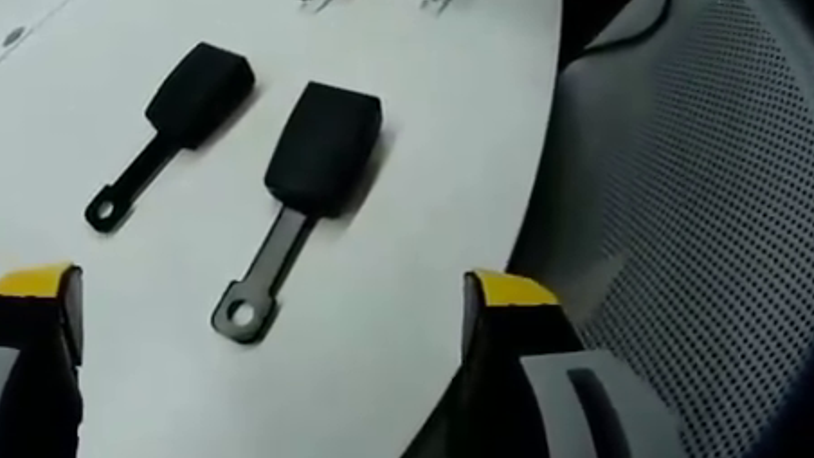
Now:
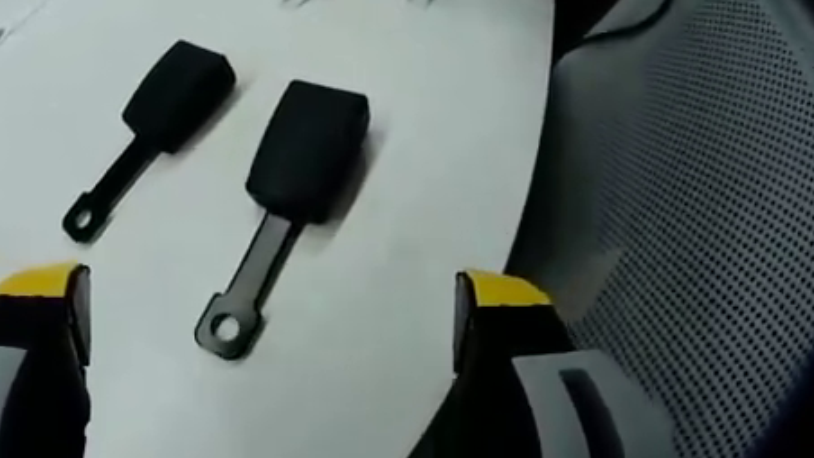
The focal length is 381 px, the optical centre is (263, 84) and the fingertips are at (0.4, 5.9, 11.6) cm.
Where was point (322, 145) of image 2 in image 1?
[337, 144]
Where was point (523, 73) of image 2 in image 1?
[530, 79]
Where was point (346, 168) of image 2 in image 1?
[359, 166]
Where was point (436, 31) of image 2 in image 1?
[447, 38]
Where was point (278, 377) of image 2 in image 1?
[290, 364]
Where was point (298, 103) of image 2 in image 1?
[314, 104]
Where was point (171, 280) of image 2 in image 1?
[187, 269]
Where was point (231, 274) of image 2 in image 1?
[248, 263]
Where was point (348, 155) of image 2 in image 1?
[361, 154]
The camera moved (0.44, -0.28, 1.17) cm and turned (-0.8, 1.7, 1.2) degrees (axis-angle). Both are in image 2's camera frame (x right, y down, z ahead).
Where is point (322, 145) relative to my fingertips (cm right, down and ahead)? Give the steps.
In image 1: (337, 144)
Lens distortion: small
Corrected for the turn = (337, 144) rotated by (0.8, -1.7, -1.2) degrees = (326, 137)
Parallax in y = 137 - 145 = -8 px, too small to triangulate
Estimated depth: about 18.7 cm
Right of the camera = (x - centre x) * depth / focal length = (322 - 263) * 18.7 / 381 = 2.9 cm
Down from the camera = (y - centre y) * depth / focal length = (145 - 84) * 18.7 / 381 = 3.0 cm
From the fingertips = (right, down, depth) - fingertips = (2.9, 3.0, 18.7) - (0.4, 5.9, 11.6) = (2.5, -2.9, 7.1) cm
Would closing now pinch that exact spot? no
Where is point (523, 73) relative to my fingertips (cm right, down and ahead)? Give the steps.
In image 1: (530, 79)
Lens distortion: too large to triangulate
Estimated depth: about 22.2 cm
Right of the camera: about 18.2 cm
Down from the camera: about -0.8 cm
From the fingertips = (right, down, depth) - fingertips = (18.2, -0.8, 22.2) - (0.4, 5.9, 11.6) = (17.8, -6.7, 10.6) cm
Would closing now pinch that exact spot? no
